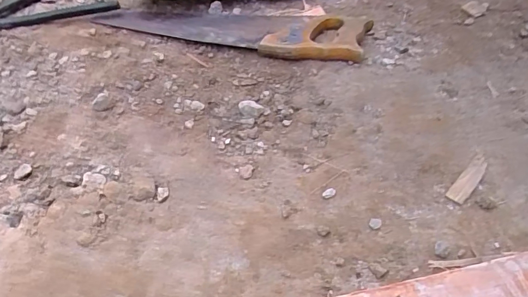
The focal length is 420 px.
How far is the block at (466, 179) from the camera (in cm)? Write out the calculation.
Edges: (484, 157), (450, 199)
Physical size ≈ 7.0 cm
Apparent size = √((484 - 450)² + (199 - 157)²) = 54 px
Depth = focal length · physical size / apparent size = 420 · 7.0 / 54 = 54.4 cm
